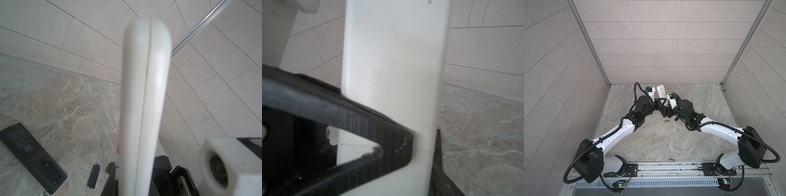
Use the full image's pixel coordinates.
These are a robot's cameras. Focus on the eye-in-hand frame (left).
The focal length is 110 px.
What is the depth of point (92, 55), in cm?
51.1
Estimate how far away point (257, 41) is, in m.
0.48
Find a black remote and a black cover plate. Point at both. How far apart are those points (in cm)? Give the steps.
Black remote: pixel (25, 153), depth ≈ 25.1 cm
Black cover plate: pixel (94, 176), depth ≈ 32.7 cm
Difference across the image ≈ 16.6 cm
Depth difference = 32.7 − 25.1 = 7.6 cm
Total distance = √(difference across the image² + depth difference²) = √(16.6² + 7.6²) = 18.3 cm
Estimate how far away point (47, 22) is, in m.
0.35
